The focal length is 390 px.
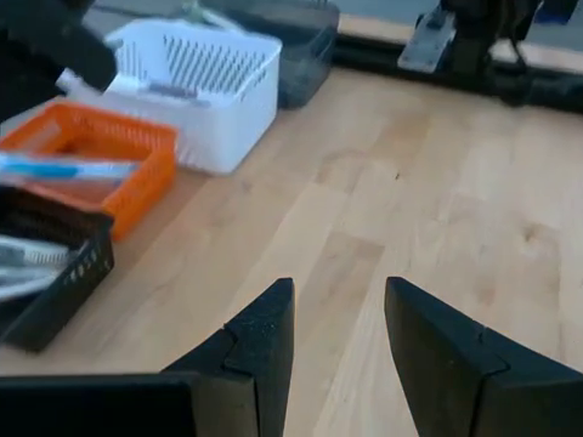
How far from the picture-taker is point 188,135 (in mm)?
370

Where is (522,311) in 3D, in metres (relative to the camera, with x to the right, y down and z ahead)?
(0.176, 0.071, 0.292)

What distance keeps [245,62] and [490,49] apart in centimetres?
30.1

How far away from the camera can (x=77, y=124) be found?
41.6 centimetres

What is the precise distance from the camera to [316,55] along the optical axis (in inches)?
18.42

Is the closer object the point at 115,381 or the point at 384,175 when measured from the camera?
the point at 115,381

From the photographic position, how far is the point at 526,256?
0.326 m

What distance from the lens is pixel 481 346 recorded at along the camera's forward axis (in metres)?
0.066

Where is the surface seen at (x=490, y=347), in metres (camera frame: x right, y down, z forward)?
(0.034, 0.022, 0.065)

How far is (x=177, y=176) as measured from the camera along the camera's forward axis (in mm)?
409

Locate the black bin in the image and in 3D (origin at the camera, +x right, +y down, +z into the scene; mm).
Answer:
(44, 285), at (-178, 49, 285)

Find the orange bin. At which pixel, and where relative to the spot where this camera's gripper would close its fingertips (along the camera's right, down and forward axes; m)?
(105,140), offset (-0.206, -0.102, 0.303)

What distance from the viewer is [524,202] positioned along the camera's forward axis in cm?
36.9

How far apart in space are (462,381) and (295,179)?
0.344m

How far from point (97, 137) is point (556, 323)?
451mm

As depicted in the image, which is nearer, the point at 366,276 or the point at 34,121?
the point at 366,276

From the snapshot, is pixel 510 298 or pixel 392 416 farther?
pixel 510 298

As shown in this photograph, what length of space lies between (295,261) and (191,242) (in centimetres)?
9.5

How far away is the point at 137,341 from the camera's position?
0.288 m
